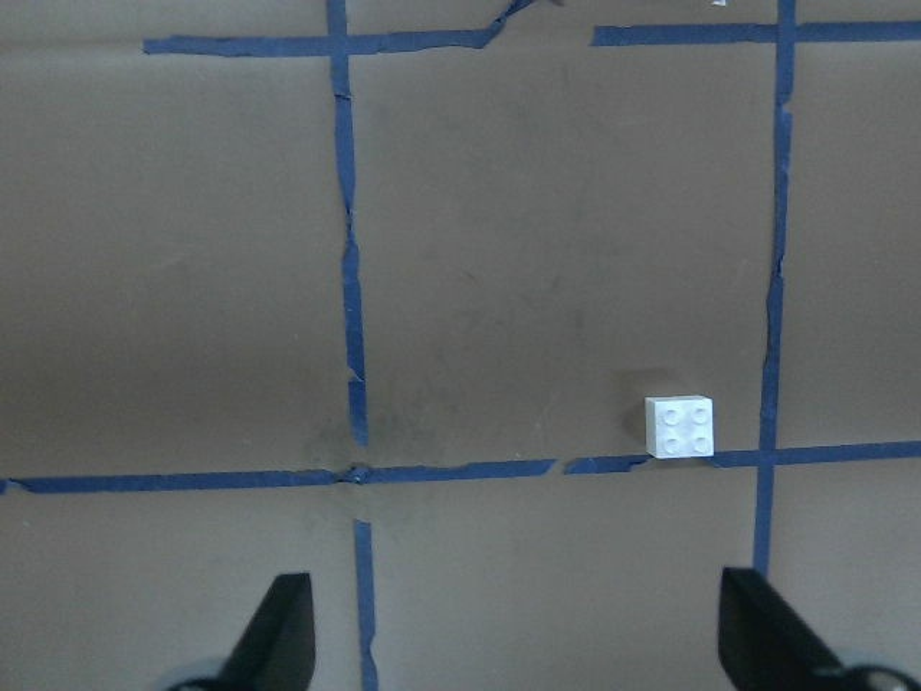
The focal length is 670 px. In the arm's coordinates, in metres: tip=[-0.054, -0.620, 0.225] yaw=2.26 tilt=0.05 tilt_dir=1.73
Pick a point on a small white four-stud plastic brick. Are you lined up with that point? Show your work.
Small white four-stud plastic brick: pixel (679, 421)
Going straight down, the gripper lands at: (470, 402)
Error right in the image ≈ 0.114 m
Error up in the image ≈ -0.008 m
Image right, in the arm's axes = (cos(yaw), sin(yaw)) = (cos(2.26), sin(2.26)) = (-0.636, 0.772)
Image up, in the arm's axes = (-sin(yaw), cos(yaw)) = (-0.772, -0.636)
Move = error right * image right + error up * image up = 0.114 * (-0.636, 0.772) + (-0.008) * (-0.772, -0.636) = (-0.066, 0.093) m
Target = tip + move = (-0.054, -0.620) + (-0.066, 0.093) = (-0.120, -0.527) m
Length of the move = sqrt((-0.066)^2 + 0.093^2) = 0.114 m
Lined up (within 0.02 m)? 0.114 >= 0.02, so no
